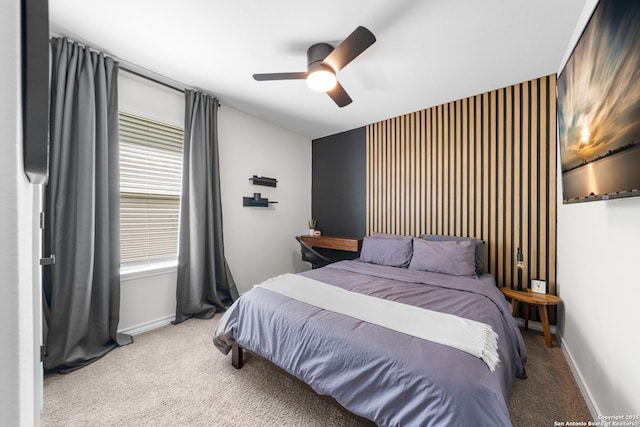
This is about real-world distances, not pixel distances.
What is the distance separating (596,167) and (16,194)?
6.74ft

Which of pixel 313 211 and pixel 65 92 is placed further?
pixel 313 211

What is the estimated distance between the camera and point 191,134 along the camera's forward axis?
107 inches

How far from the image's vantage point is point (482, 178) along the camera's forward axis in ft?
9.25

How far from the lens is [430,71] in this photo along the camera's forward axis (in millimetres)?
2336

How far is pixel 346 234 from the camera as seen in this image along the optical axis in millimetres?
4066

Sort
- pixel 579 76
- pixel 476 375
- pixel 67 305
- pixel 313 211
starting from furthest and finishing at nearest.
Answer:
pixel 313 211
pixel 67 305
pixel 579 76
pixel 476 375

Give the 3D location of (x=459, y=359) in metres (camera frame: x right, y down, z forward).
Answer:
(0.62, 0.65, 1.09)

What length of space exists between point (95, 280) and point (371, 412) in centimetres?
239

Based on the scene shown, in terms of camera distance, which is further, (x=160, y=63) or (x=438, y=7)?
(x=160, y=63)

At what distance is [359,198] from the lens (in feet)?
12.8

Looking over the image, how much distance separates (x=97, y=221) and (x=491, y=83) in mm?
3998

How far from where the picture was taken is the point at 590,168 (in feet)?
4.34

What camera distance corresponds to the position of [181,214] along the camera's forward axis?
8.87 ft

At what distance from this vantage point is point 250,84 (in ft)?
8.57

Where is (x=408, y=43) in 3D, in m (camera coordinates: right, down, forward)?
(0.71, -1.37, 1.97)

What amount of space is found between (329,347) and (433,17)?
227cm

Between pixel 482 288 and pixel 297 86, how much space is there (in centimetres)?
260

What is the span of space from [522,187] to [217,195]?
3.39 meters

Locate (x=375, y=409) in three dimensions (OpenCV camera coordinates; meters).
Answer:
(0.26, 0.92, 1.15)

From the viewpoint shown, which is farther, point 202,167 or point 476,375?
point 202,167

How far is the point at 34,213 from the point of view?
1.02 meters

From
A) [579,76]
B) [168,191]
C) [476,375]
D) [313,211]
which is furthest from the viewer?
[313,211]
